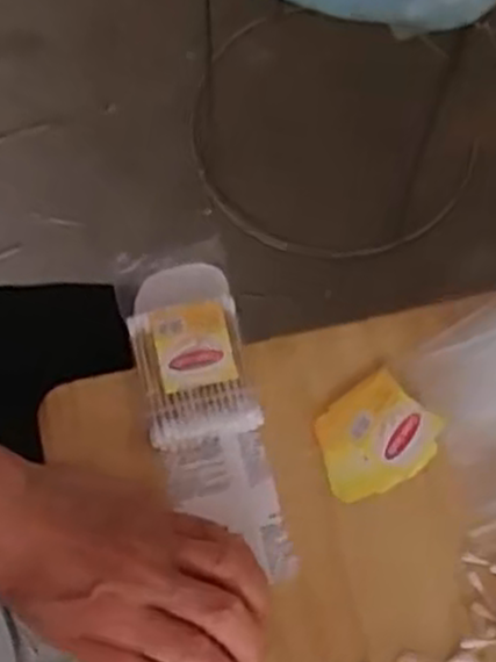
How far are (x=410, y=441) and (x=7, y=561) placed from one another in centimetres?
20.5

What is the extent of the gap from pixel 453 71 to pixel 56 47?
48.0cm

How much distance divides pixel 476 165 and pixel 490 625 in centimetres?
73.5

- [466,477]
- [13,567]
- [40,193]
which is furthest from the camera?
[40,193]

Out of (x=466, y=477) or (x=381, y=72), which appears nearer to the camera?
(x=466, y=477)

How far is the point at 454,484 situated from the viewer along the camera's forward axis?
47.1cm

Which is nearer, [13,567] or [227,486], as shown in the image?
[13,567]

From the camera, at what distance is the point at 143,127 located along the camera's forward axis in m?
1.075

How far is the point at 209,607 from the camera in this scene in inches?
16.31

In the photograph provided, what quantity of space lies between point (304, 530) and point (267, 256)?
628 mm

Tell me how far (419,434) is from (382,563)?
0.068m

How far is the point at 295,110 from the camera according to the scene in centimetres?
109.7

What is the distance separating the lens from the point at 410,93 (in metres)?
1.070

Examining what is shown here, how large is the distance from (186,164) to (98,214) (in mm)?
114

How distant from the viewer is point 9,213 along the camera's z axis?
41.12 inches

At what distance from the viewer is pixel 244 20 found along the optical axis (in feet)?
3.493

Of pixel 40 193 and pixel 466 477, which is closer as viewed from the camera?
pixel 466 477

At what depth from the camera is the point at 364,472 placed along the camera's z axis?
1.550ft

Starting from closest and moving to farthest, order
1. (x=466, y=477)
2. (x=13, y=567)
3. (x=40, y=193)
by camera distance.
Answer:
1. (x=13, y=567)
2. (x=466, y=477)
3. (x=40, y=193)

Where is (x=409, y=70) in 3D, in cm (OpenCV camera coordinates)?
(18.6, -30.0, 106.6)

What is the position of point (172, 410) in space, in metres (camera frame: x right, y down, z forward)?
(-0.038, 0.041, 0.476)

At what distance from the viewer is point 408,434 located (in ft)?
1.570

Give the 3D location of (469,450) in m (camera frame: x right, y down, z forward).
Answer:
(0.113, 0.061, 0.474)
